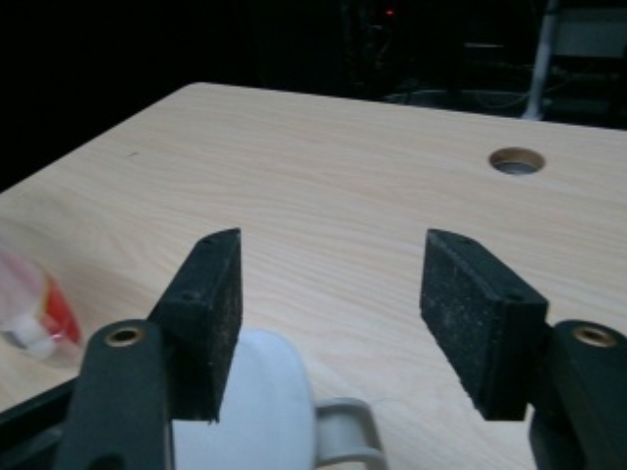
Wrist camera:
Q1. What depth would a depth sensor at the camera report for the container located at (x=265, y=412)? Reply in plain English.
A1. The container located at (x=265, y=412) appears at a camera distance of 15.2 cm.

Q2. Find the difference in distance from the camera, pixel (x=110, y=173) versus pixel (x=453, y=187). Reply in plain English.
A2. The difference in camera distance, pixel (x=110, y=173) minus pixel (x=453, y=187), is 12.5 cm.

Q3. what's the real distance pixel (x=565, y=369) to the container located at (x=265, y=412)
Reply in plain English.
A3. distance from pixel (x=565, y=369) to the container located at (x=265, y=412) is roughly 11.3 cm

Q4. Estimate the camera's range to pixel (x=71, y=202). Reply in plain English.
A4. The depth at pixel (x=71, y=202) is 48.5 cm.

